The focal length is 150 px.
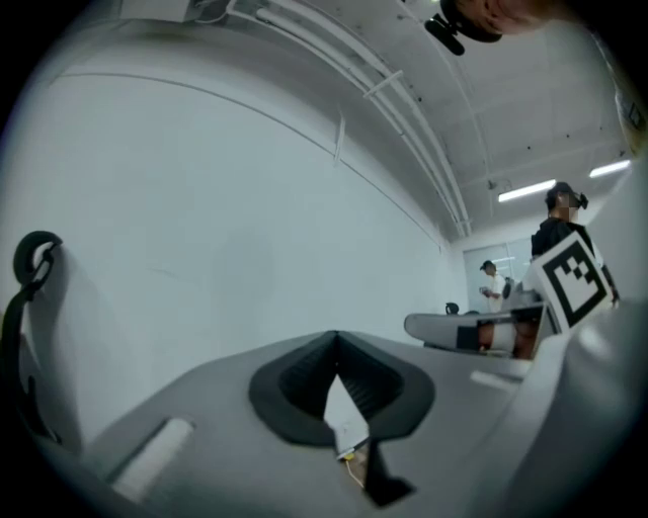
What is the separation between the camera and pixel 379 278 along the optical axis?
108.9cm

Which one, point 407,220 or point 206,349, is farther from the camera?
point 407,220

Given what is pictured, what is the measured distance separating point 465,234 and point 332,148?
11.658 feet

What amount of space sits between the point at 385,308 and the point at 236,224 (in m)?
1.09

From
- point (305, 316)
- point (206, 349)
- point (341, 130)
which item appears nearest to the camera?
point (206, 349)

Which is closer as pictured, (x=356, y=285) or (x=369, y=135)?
(x=356, y=285)

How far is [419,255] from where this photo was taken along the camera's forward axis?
5.474 feet

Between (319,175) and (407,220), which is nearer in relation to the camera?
(319,175)

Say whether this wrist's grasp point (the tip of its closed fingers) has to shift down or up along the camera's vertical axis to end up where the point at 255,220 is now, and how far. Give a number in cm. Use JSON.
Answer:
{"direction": "up", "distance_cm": 21.7}

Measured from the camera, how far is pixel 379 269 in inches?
43.59

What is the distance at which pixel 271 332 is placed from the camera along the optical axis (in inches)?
22.90

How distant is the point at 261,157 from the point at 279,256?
1.744ft

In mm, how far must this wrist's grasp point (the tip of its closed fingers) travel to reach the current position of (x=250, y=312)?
571

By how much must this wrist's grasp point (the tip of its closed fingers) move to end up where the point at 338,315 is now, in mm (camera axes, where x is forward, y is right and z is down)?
(700, 39, 268)

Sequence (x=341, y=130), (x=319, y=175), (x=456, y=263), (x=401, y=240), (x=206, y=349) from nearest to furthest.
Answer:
(x=206, y=349) < (x=319, y=175) < (x=341, y=130) < (x=401, y=240) < (x=456, y=263)

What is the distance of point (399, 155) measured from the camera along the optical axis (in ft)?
6.59

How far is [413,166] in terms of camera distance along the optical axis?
232.9 cm

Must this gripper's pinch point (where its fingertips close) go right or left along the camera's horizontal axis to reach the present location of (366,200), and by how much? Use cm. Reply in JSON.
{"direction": "right", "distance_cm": 27.5}

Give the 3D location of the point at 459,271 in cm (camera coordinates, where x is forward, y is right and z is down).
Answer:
(283.8, 290.5, 32.9)

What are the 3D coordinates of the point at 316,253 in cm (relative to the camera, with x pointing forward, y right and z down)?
(78.8, -7.2, -1.9)

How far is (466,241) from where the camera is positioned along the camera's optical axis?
2.82 m

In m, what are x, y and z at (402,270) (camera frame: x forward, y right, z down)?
(1.336, 0.669, 0.126)

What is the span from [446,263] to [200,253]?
3388mm

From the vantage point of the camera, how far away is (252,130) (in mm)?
648

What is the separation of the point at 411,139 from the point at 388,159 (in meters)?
0.47

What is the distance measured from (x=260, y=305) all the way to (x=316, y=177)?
30.48 inches

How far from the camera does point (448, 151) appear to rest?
1924 millimetres
